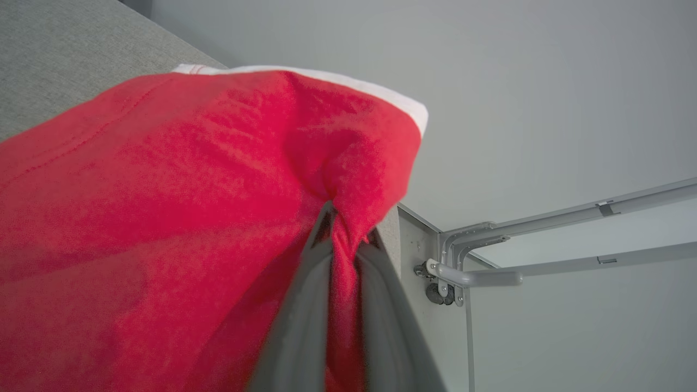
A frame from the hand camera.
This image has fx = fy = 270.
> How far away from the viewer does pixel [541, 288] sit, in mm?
639mm or so.
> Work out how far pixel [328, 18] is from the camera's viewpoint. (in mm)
419mm, roughly.
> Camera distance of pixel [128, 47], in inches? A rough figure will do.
It's about 8in away.
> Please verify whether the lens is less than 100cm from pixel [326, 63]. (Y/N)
Y
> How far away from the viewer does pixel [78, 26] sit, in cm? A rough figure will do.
I'd say 17cm.
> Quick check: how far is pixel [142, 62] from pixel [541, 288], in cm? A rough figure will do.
~84cm
